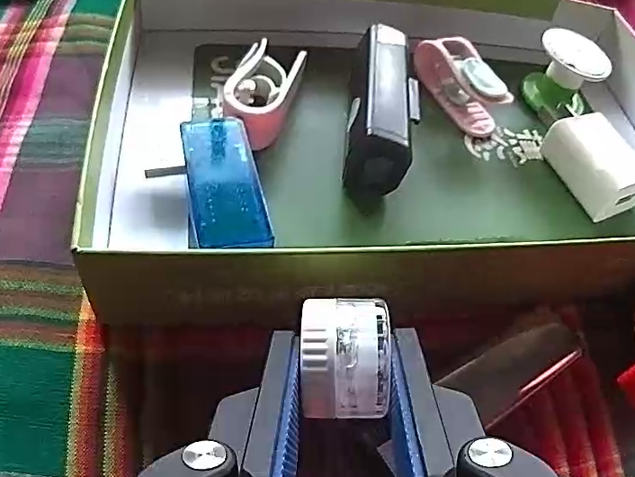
1. Find the small jar and give the pixel. It may not be in the frame, in which case answer "NOT_FOUND".
<344, 358>
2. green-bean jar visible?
no
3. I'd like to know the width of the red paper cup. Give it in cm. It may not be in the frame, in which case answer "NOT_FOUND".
NOT_FOUND
